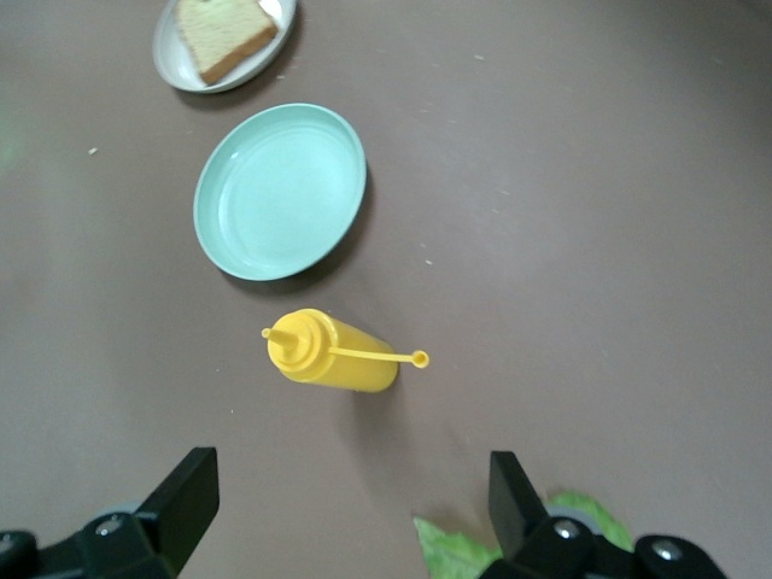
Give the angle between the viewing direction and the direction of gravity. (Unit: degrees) 23
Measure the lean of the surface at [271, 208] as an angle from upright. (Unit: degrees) 89
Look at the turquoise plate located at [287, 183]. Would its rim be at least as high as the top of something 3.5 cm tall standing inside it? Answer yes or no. no
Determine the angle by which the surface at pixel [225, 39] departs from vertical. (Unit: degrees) 87
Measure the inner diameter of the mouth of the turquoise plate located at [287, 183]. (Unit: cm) 18.8
